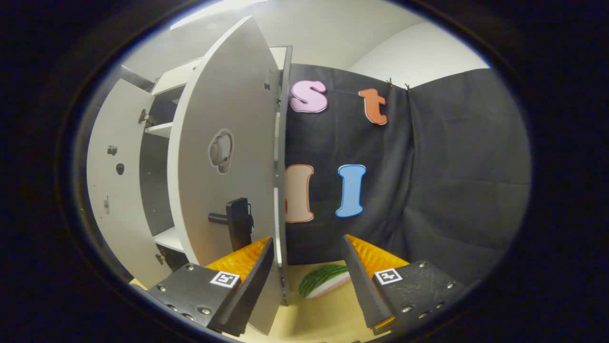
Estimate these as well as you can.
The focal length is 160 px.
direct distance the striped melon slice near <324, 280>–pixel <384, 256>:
0.629 meters
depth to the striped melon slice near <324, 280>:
0.519 meters
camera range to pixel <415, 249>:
0.686 meters
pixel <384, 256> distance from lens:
0.090 meters
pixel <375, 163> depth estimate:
0.795 meters
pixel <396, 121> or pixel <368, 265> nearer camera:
pixel <368, 265>
